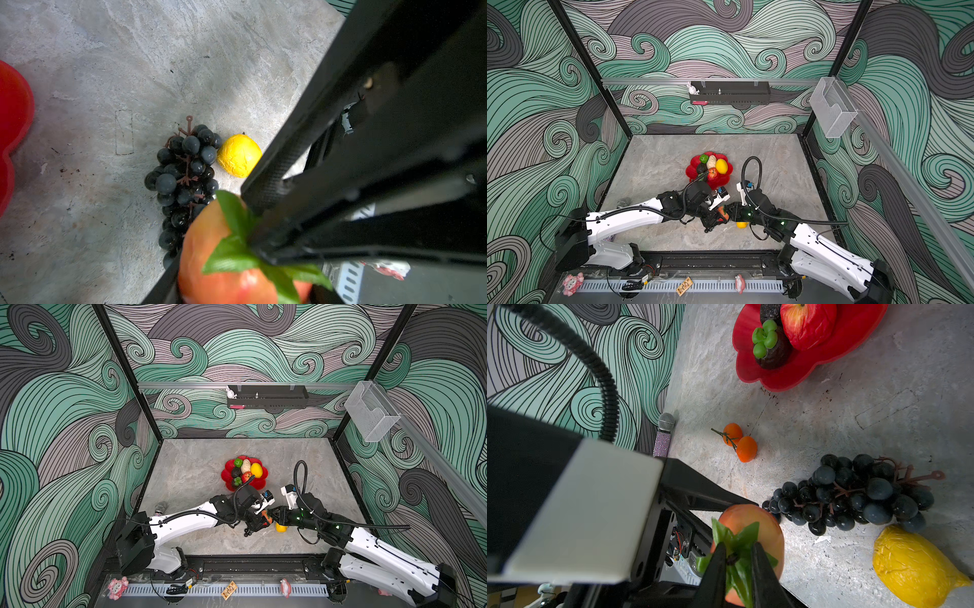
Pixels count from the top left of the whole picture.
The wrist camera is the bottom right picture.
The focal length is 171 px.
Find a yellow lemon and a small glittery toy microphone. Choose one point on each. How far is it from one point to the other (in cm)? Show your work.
Yellow lemon: at (914, 564), depth ≈ 12.9 cm
Small glittery toy microphone: at (665, 436), depth ≈ 53.9 cm
Offset in the image plane ≈ 38.6 cm
Depth offset = 53.9 - 12.9 = 41.0 cm
Straight-line distance = √(offset in the image plane² + depth offset²) = √(38.6² + 41.0²) = 56.3 cm
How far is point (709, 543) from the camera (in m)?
0.37
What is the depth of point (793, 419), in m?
0.27
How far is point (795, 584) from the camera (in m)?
0.23
